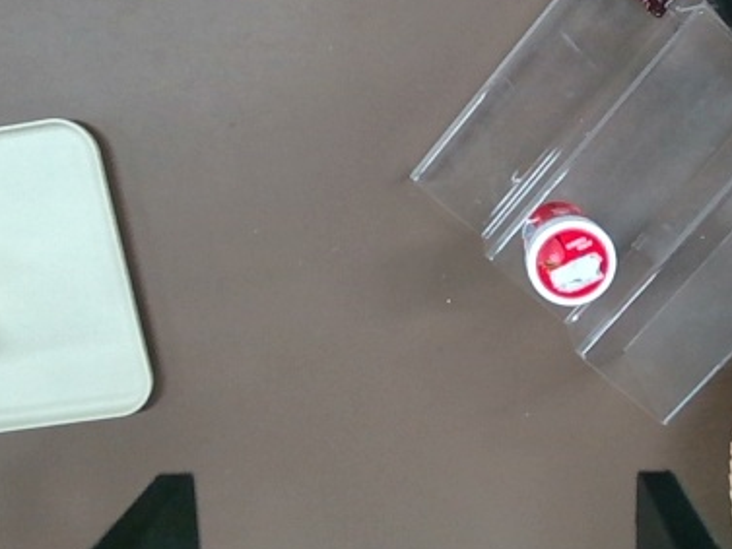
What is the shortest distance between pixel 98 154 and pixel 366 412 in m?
0.303

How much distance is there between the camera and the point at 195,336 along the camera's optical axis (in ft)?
2.221

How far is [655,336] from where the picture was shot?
1.986ft

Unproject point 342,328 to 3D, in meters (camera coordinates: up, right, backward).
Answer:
(-0.045, -0.018, -0.655)

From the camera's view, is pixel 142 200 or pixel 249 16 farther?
pixel 142 200

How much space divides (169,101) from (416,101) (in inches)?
7.70

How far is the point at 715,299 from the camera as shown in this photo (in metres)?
0.579

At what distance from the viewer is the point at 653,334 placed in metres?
0.605

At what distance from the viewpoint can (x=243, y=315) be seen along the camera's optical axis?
665 mm

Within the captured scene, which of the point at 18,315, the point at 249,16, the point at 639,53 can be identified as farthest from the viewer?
the point at 18,315

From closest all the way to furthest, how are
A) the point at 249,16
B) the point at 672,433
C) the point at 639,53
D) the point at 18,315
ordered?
1. the point at 639,53
2. the point at 249,16
3. the point at 672,433
4. the point at 18,315

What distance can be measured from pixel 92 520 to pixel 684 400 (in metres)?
0.519

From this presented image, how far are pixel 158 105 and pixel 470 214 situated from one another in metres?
0.263

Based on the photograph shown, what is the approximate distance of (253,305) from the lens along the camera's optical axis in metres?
0.662

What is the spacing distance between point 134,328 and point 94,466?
0.441 feet

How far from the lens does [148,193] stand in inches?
25.62

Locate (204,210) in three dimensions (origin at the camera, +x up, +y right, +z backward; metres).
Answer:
(0.053, -0.130, -0.648)

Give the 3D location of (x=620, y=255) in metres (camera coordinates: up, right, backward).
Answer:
(0.015, 0.201, -0.593)

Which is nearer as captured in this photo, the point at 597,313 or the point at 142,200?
the point at 597,313

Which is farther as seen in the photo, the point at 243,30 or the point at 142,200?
the point at 142,200

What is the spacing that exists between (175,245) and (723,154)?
447mm

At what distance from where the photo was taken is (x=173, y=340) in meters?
0.681

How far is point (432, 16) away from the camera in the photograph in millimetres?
579
